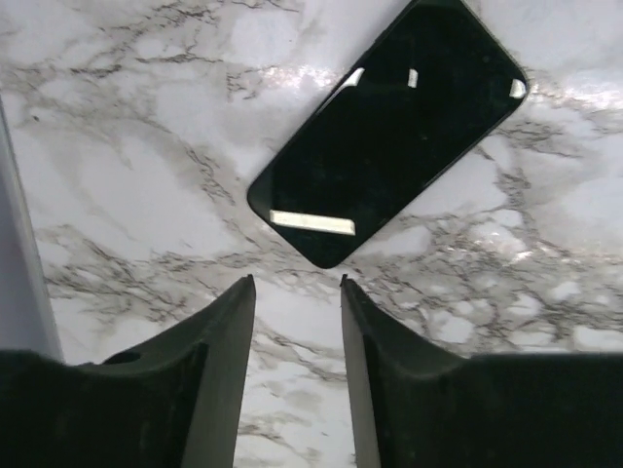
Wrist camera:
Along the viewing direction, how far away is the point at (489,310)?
0.24 m.

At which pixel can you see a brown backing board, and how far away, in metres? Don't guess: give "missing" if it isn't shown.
missing

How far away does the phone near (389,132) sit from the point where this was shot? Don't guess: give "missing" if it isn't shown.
0.19 m.

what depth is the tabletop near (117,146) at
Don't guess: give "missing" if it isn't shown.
0.23 m.

